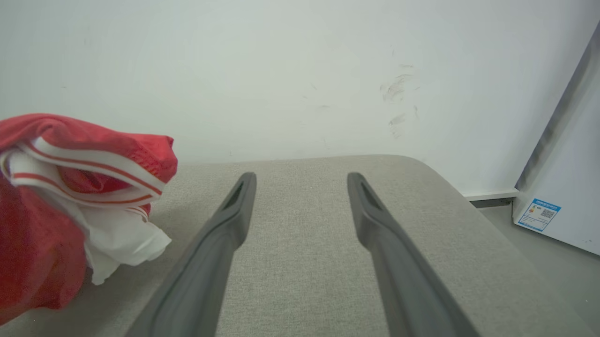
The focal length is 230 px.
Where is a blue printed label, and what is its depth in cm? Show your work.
Position in the image: (542, 211)
Opposite edges: (529, 227), (548, 202)
Size in the image = √((548 - 529)² + (227 - 202)²) = 31 px
True size ≈ 9.7 cm
Distance from the camera = focal length × true size / size in the image = 230 × 9.7 / 31 = 72.0 cm
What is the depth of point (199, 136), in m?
0.625
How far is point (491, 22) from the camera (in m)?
0.535
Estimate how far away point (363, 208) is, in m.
0.084
